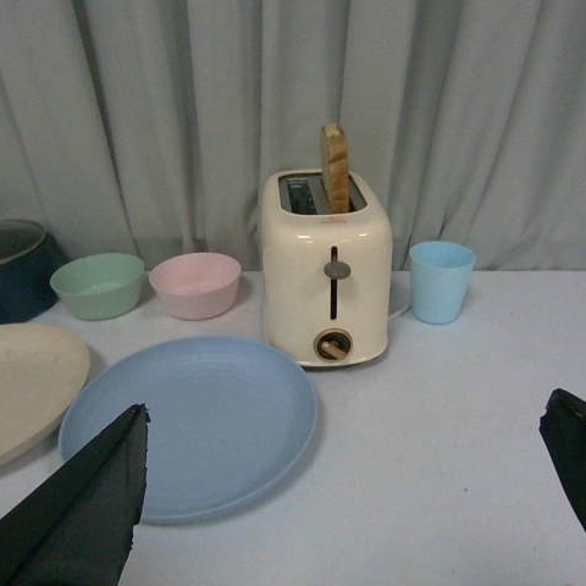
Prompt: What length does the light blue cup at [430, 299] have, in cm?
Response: The estimate for the length of the light blue cup at [430, 299] is 10.4cm.

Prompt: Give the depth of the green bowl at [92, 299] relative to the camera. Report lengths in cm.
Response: Looking through the camera, the green bowl at [92, 299] is about 59.5cm away.

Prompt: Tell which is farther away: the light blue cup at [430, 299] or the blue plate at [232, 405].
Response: When the light blue cup at [430, 299] and the blue plate at [232, 405] are compared by camera distance, the farther is the light blue cup.

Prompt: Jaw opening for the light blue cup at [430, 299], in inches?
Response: The width of the light blue cup at [430, 299] is 2.5in.

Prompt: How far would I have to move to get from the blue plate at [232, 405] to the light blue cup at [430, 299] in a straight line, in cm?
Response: From the blue plate at [232, 405] to the light blue cup at [430, 299] it is 26.8cm.

